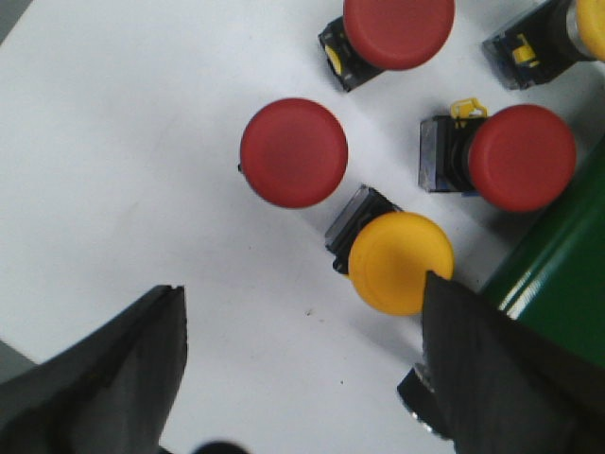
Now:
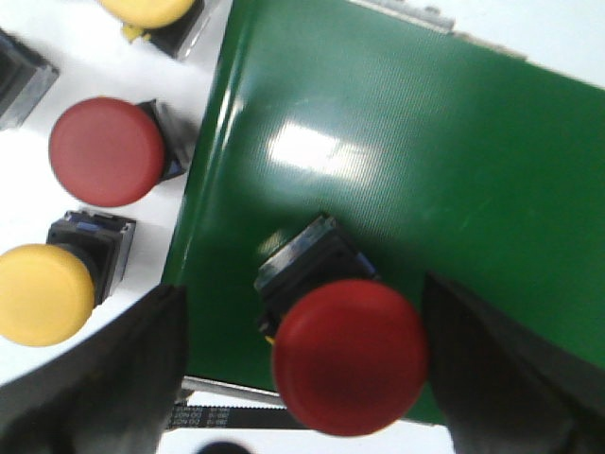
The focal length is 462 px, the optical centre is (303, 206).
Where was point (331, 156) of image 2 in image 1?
out of view
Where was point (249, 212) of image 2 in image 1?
out of view
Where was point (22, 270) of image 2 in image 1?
[411, 235]
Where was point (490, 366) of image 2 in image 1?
on the gripper
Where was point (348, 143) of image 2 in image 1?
out of view
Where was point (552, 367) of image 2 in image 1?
on the gripper
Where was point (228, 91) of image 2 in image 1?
out of view
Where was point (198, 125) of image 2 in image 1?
hidden
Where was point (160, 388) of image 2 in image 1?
on the gripper
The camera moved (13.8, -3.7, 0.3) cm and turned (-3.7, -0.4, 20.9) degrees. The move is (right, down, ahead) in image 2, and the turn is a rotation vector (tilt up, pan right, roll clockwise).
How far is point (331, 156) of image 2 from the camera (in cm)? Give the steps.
In image 1: out of view, so can't triangulate
Depth by eye ≈ 17.6 cm
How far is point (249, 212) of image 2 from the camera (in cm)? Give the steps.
In image 1: out of view, so can't triangulate
Depth by eye ≈ 17.6 cm
